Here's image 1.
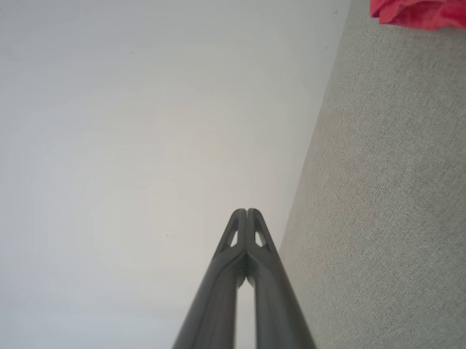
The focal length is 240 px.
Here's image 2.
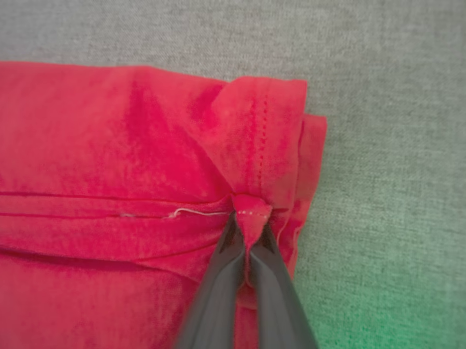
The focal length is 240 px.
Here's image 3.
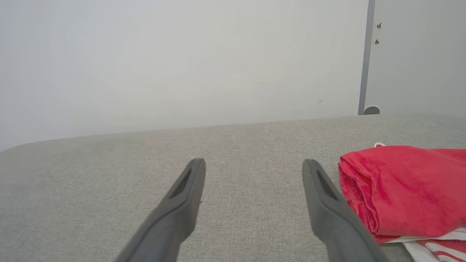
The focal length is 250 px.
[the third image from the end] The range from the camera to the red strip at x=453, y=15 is 10.7 cm.
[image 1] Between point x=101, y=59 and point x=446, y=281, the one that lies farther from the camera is point x=101, y=59.
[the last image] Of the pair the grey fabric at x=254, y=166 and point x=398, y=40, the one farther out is point x=398, y=40.
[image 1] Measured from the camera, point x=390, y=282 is 17.6 cm away.
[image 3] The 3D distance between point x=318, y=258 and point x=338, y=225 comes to 19.8 cm.
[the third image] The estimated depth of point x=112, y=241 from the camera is 30.0 cm.
